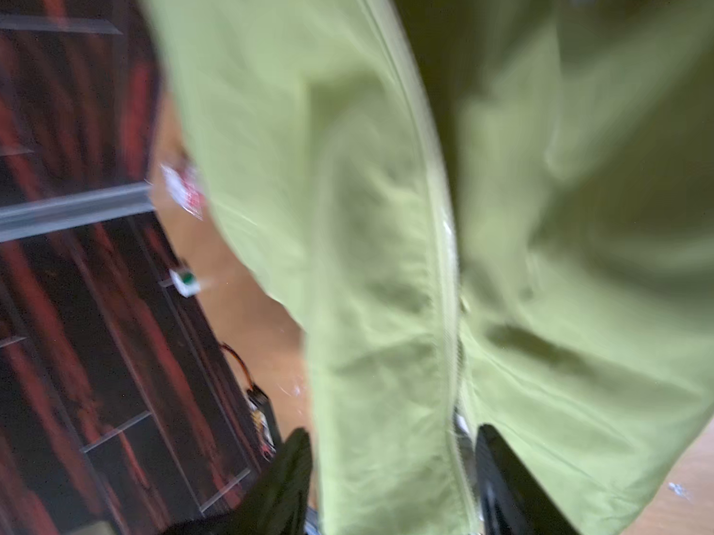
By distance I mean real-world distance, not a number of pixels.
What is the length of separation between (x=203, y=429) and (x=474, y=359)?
79.8 centimetres

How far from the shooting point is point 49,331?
27.03 inches

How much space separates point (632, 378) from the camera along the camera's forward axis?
115 mm

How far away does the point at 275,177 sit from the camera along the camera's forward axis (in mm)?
169

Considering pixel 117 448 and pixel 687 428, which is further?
pixel 117 448

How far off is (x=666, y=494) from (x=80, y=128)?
75.9 centimetres

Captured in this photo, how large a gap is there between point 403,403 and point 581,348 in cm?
9.1

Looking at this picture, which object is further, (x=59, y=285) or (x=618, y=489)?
(x=59, y=285)

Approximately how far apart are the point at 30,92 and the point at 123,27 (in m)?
0.144

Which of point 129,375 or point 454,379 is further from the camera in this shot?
point 129,375

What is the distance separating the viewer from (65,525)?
638 millimetres

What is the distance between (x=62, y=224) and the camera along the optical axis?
728 millimetres

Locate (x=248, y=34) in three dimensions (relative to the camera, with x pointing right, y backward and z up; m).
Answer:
(-0.042, -0.131, 0.087)

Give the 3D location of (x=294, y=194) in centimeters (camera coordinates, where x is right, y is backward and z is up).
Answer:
(-3.1, -16.9, 3.5)

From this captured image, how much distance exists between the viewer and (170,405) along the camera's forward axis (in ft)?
2.483

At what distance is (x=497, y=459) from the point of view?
73mm

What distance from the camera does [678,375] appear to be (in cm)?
10.5

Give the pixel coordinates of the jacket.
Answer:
(592, 275)
